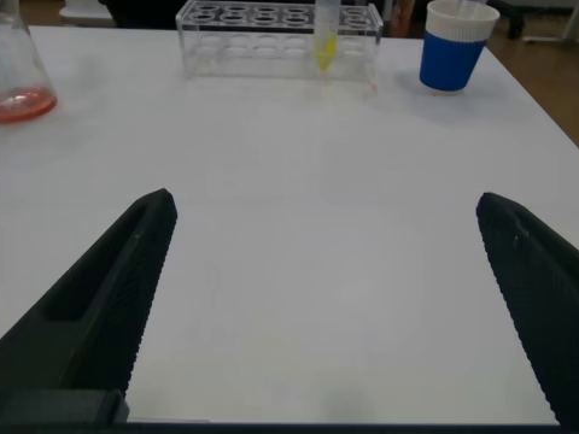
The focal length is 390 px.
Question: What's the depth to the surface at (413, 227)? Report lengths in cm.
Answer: 31.4 centimeters.

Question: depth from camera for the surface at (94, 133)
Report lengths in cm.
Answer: 40.7 centimeters.

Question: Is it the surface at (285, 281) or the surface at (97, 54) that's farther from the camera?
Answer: The surface at (97, 54).

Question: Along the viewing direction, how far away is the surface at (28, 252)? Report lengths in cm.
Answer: 28.8 centimeters.

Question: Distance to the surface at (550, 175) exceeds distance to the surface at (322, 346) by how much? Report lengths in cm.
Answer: 12.7 centimeters.

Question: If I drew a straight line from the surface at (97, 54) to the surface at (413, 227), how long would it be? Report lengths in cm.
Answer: 49.4 centimeters.

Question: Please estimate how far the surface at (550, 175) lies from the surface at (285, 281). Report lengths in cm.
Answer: 28.1 centimeters.

